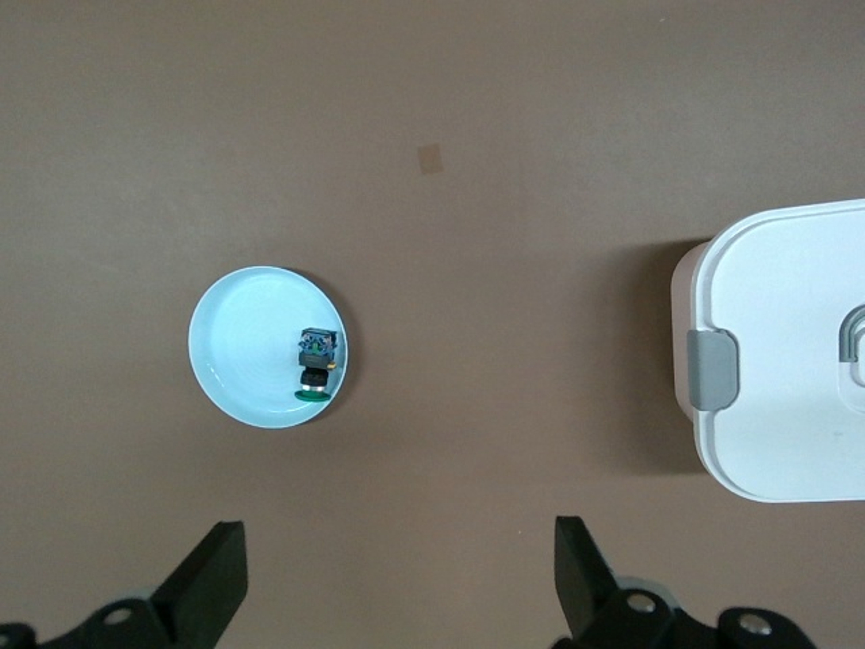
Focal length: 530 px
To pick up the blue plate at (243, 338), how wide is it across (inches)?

around 7.2 in

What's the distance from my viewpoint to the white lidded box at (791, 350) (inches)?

around 16.0 in

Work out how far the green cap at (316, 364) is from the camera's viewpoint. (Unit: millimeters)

around 572 mm

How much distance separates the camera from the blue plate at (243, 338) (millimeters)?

around 599 mm

